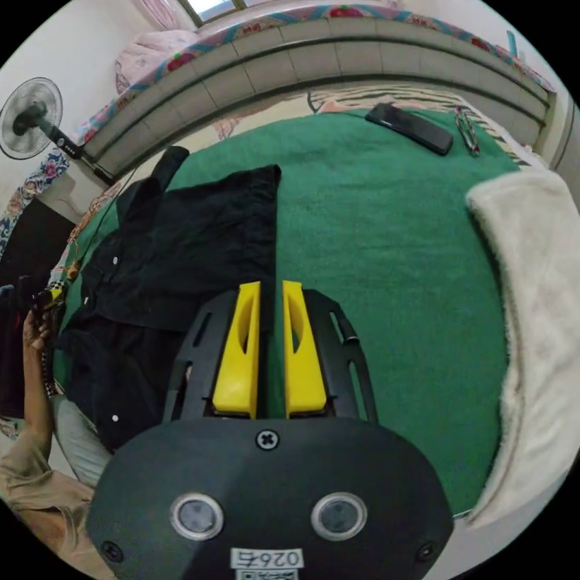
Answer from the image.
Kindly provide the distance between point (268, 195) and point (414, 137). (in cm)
Approx. 31.8cm

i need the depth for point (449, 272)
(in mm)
Approx. 209mm

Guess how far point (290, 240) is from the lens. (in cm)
Approx. 27.7cm

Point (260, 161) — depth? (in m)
Approx. 0.354m

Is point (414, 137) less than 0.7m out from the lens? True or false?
True

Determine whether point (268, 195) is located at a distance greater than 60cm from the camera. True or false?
False

